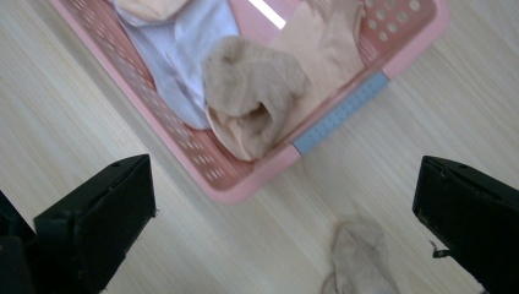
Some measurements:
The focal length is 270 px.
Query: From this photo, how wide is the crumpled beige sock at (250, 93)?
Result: 8.8 centimetres
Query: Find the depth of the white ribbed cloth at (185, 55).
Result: 23.3 centimetres
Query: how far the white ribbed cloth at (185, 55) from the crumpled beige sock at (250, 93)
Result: 6.9 centimetres
